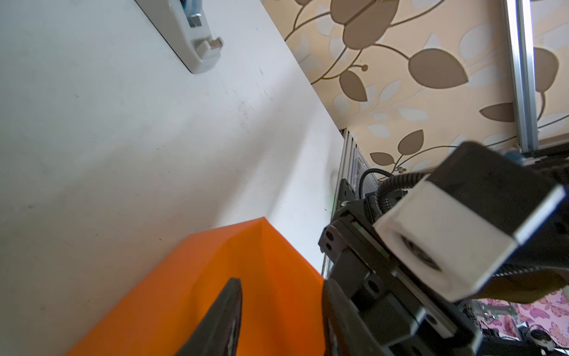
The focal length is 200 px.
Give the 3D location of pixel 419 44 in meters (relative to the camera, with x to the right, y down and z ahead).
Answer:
(0.333, -0.307, 0.485)

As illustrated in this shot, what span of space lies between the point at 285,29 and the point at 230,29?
251 millimetres

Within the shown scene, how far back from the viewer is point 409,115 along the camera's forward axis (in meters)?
0.604

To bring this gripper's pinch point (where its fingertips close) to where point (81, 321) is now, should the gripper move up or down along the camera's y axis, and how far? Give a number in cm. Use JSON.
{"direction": "down", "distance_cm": 5.3}

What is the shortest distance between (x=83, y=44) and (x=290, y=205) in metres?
0.322

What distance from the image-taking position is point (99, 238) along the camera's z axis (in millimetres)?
170

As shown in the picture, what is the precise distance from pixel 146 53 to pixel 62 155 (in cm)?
14.4

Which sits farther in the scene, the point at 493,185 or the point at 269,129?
the point at 269,129

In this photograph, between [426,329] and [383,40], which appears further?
[383,40]

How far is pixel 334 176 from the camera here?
53.0 centimetres

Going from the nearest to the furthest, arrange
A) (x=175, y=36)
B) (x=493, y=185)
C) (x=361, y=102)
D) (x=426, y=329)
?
(x=493, y=185) < (x=426, y=329) < (x=175, y=36) < (x=361, y=102)

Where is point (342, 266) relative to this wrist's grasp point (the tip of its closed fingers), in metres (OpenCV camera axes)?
(0.040, 0.005, 0.039)

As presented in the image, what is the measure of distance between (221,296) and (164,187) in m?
0.178

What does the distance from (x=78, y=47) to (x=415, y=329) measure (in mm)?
343

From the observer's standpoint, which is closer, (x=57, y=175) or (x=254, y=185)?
(x=57, y=175)

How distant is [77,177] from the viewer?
0.169 m

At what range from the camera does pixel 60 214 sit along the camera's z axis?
15.7 cm

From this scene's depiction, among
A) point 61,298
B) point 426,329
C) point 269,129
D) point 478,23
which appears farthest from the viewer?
point 478,23

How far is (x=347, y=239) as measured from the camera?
0.450 ft

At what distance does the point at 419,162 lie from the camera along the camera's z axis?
69.9 cm

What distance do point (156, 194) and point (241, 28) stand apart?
34.1cm

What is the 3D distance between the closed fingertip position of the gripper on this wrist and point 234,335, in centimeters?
2.7

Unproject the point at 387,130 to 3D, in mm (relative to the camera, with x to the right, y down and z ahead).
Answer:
(343, -147, 658)

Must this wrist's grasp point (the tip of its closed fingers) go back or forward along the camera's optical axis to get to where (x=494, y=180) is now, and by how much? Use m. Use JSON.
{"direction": "back", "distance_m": 0.024}

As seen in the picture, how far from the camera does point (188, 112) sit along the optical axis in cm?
25.9

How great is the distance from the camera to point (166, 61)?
0.254 meters

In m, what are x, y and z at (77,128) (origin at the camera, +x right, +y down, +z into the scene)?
(-0.185, -0.041, 0.176)
